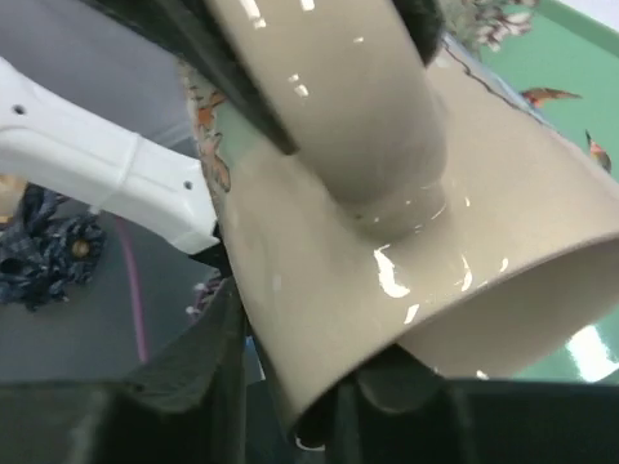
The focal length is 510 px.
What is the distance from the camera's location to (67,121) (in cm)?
32.9

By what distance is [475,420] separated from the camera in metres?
0.033

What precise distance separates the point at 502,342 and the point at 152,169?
286 mm

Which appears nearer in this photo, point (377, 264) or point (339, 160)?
point (339, 160)

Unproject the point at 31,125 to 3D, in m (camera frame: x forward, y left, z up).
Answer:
(0.314, 0.175, 0.067)

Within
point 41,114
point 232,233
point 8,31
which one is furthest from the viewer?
point 8,31

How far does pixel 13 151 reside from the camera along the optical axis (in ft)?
1.017

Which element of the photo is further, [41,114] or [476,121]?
[41,114]

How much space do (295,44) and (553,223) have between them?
54mm

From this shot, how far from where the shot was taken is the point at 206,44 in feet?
0.247

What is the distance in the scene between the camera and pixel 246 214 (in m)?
0.106

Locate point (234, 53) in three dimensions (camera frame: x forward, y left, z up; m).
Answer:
(0.075, 0.011, 0.026)

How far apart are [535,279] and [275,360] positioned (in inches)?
2.94

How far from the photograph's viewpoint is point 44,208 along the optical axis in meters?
0.590

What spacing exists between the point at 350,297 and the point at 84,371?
1.881 feet

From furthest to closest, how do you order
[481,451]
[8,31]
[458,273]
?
[8,31] > [458,273] > [481,451]

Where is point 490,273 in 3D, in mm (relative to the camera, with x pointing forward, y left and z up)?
(83, -29, -7)

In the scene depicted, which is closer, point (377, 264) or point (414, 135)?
point (414, 135)

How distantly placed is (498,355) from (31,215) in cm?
59.3

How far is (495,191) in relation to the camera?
89 millimetres

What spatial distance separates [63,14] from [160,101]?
15.8 cm

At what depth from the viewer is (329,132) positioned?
0.208 feet

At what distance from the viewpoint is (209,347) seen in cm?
9.3
